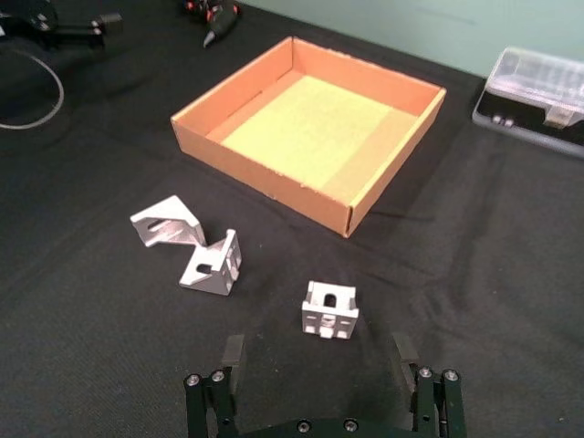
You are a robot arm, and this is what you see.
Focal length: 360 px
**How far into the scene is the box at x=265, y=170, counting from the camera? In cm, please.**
30.8

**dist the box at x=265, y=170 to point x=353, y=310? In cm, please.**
14.3

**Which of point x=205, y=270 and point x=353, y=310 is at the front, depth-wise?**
point x=353, y=310

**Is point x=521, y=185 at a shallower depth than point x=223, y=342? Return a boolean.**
false

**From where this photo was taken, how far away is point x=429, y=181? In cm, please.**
34.9

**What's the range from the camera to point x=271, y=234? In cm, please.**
30.9

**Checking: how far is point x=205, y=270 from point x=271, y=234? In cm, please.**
6.3

